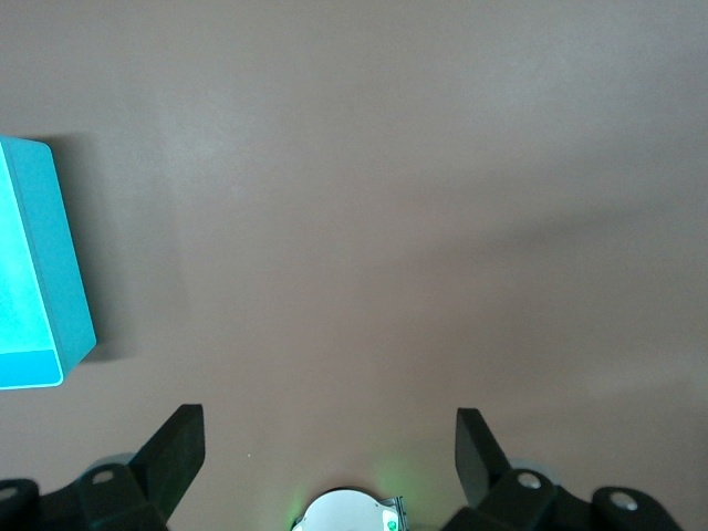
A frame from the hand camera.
Quick one: depth of pixel column 309, row 144? Round it. -> 59 centimetres
Quick one: depth of pixel column 102, row 302? Round it. -> 64 centimetres
Quick one: depth of pixel column 521, row 387? Round it. -> 70 centimetres
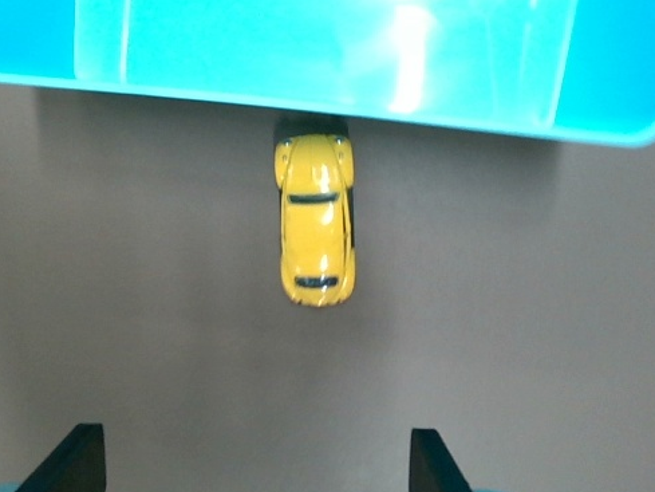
Quick one: depth of pixel column 603, row 432? Round it. -> 35 centimetres
Quick one: depth of pixel column 90, row 270? Round it. -> 35 centimetres
Quick one: depth of pixel column 102, row 241? Round it. -> 34 centimetres
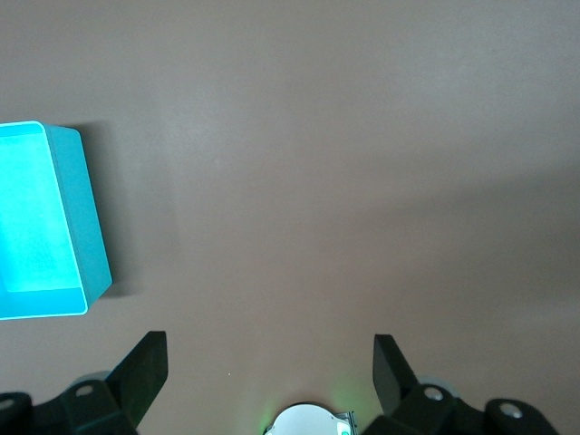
Quick one: depth of pixel column 275, row 412? Round it. -> 75 centimetres
Quick one: depth of pixel column 243, row 419? Round it. -> 75 centimetres
Quick one: depth of pixel column 124, row 260? Round it. -> 68 centimetres
